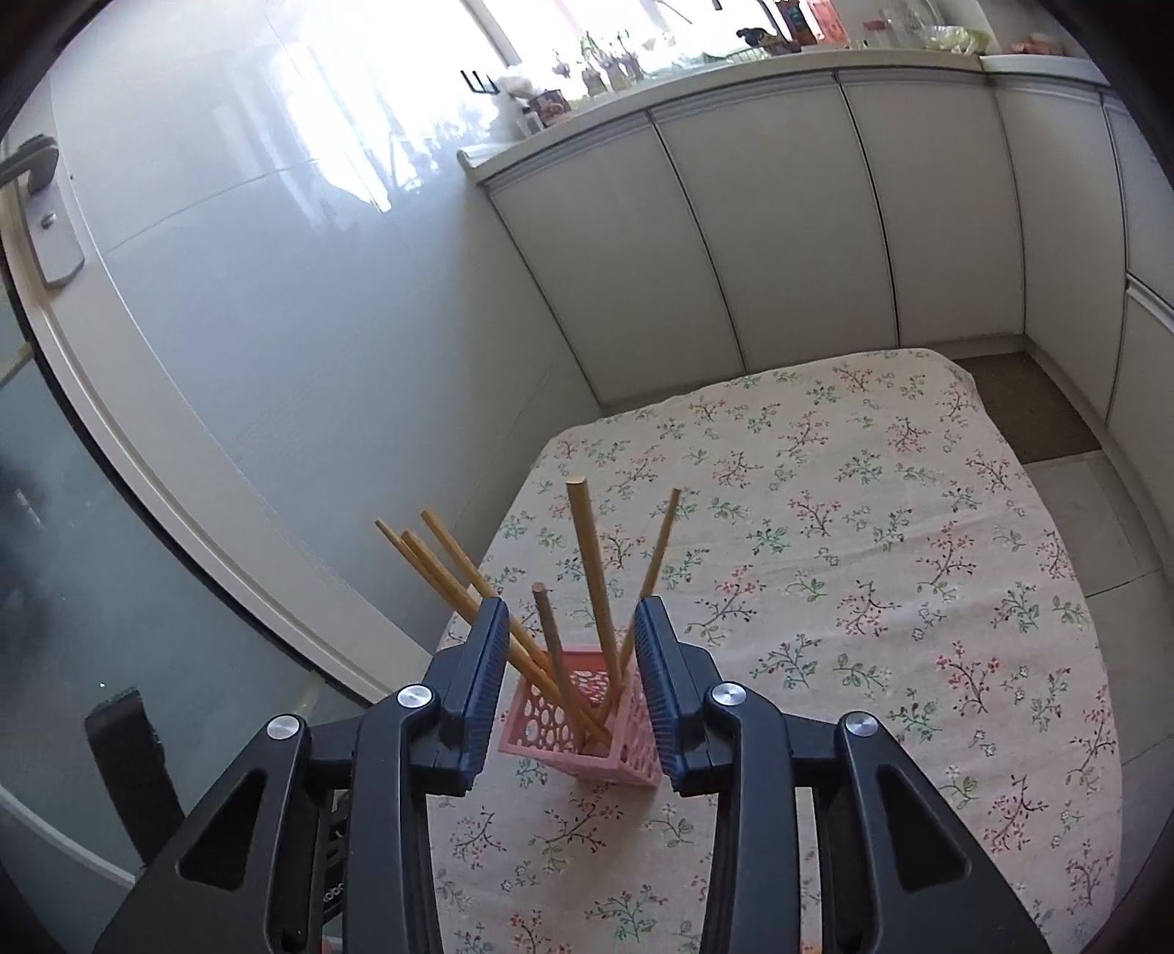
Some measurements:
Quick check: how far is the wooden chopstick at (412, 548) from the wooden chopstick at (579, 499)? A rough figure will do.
12 centimeters
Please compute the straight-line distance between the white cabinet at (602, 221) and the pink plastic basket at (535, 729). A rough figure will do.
94 centimeters
